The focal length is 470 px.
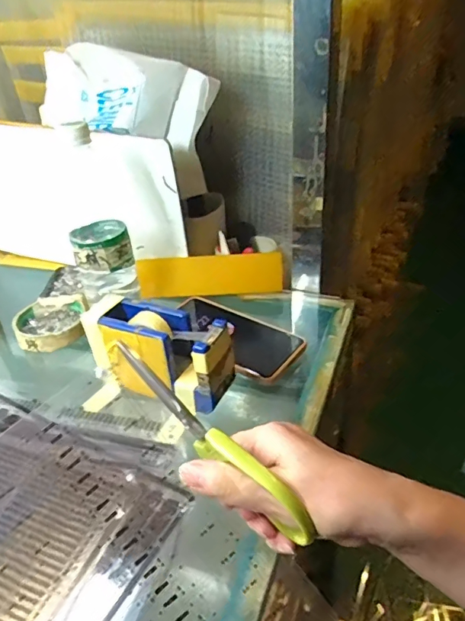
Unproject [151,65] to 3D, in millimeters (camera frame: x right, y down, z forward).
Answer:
(-92, -278, 537)

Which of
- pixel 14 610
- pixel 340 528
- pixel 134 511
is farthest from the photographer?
pixel 134 511

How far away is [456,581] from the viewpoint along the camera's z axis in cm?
27.7

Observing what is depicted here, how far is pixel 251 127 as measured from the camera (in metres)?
0.609

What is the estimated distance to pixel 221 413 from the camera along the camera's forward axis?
674mm

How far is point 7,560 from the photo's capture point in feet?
1.108

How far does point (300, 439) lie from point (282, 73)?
432 millimetres

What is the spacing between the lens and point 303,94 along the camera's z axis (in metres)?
0.471

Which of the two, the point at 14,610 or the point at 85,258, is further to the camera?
the point at 85,258

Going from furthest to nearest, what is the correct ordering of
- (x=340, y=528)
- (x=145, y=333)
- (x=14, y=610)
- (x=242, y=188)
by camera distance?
(x=242, y=188) > (x=145, y=333) > (x=14, y=610) > (x=340, y=528)

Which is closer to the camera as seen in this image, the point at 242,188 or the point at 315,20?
the point at 315,20

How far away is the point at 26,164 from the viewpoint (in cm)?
65.7

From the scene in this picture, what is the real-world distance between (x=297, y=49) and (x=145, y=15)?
0.889 feet

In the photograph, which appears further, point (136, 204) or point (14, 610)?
point (136, 204)

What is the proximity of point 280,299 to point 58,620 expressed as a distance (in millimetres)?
406

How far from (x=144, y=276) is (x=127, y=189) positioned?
0.114 metres

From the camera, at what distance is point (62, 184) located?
2.138ft

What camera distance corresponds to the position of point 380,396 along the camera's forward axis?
1102mm

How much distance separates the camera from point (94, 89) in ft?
1.934

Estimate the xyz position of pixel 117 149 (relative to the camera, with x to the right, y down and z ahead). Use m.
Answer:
(-0.137, -0.190, 0.560)

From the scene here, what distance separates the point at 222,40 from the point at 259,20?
56 mm

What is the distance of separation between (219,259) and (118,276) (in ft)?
0.425

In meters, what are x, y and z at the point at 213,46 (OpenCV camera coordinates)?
(-0.023, -0.323, 0.579)
